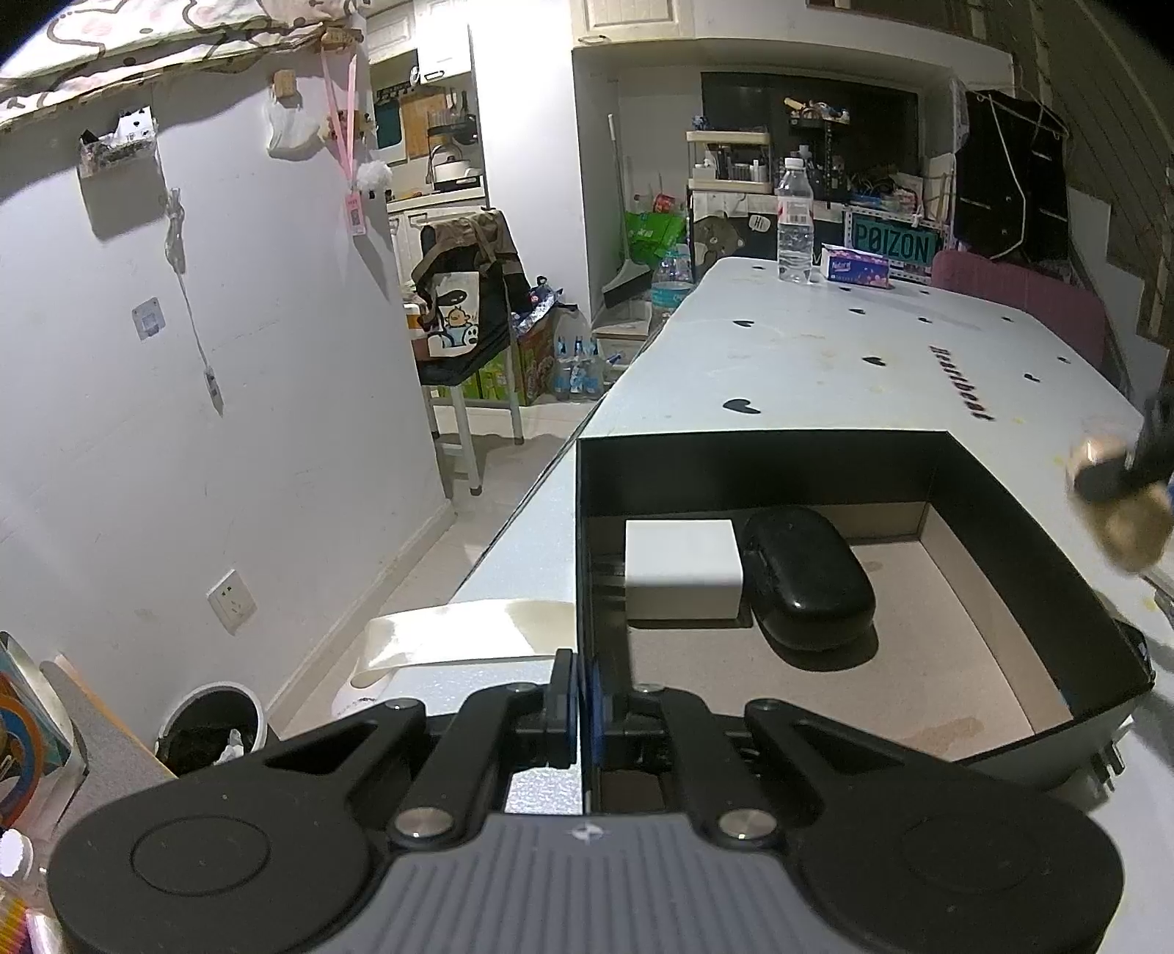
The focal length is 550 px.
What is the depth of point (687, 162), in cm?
199.0
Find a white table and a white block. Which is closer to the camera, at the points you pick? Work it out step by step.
White table: pixel (808, 368), depth: about 49.1 cm
White block: pixel (683, 569), depth: about 22.6 cm
Compare the depths: 22.6 < 49.1
Answer: white block
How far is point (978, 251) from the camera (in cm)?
134.6
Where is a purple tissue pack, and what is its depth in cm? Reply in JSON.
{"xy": [855, 265], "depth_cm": 80.0}
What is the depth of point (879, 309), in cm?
69.4
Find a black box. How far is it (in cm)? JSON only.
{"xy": [1028, 544], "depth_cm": 18.2}
